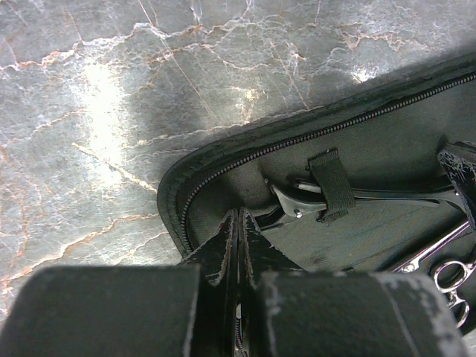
**Question:** If the robot's leftward approach in the camera view was meant to end in line with the black pouch, which error did it make, overshot or stopped short?
A: stopped short
B: overshot
**Answer:** B

**Question:** Scanning the camera image from right to left, does the black pouch show up later than the gripper?
A: yes
B: no
**Answer:** B

**Question:** If the image gets a direction arrow showing which way the zip near column 415, row 98 must move to reach the gripper, does it point right or left?
A: left
B: right
**Answer:** A

**Question:** Which direction, right or left, would you tug the zip near column 415, row 98 to get it farther from the middle of the image?
A: left
B: right
**Answer:** B

